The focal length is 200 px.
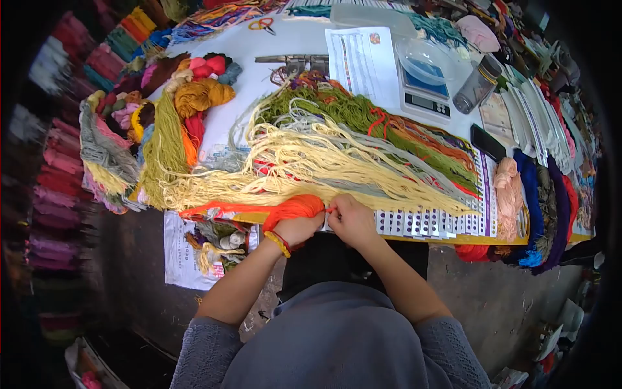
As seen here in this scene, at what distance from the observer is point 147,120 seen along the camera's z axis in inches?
17.93

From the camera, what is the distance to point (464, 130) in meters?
0.414

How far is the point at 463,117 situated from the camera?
41.2 centimetres

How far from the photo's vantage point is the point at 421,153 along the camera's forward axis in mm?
383

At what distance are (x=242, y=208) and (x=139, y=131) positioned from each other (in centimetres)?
49.2

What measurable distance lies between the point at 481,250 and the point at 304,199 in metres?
0.792

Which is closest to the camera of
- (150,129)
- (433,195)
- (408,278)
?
(408,278)

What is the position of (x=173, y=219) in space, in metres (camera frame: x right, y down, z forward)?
(-0.873, 0.116, 1.123)

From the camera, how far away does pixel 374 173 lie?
384mm

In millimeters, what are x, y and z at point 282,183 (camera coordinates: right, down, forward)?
(-45, -39, 416)

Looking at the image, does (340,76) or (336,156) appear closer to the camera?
(336,156)

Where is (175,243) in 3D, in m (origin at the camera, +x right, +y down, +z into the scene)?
(-0.837, 0.269, 1.084)

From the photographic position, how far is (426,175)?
1.227 ft

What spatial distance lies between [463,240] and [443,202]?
0.110 metres

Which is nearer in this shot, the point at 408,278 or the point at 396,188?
the point at 408,278

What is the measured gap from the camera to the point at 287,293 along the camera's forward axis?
0.478 meters

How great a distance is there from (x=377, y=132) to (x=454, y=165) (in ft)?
0.703

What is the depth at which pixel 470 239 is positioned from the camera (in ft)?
1.160

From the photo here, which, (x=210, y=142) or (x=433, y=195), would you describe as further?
(x=210, y=142)

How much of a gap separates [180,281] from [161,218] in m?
0.462

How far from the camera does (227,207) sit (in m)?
0.431

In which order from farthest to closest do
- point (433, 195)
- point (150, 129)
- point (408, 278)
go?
point (150, 129), point (433, 195), point (408, 278)

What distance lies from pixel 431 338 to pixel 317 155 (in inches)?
15.37
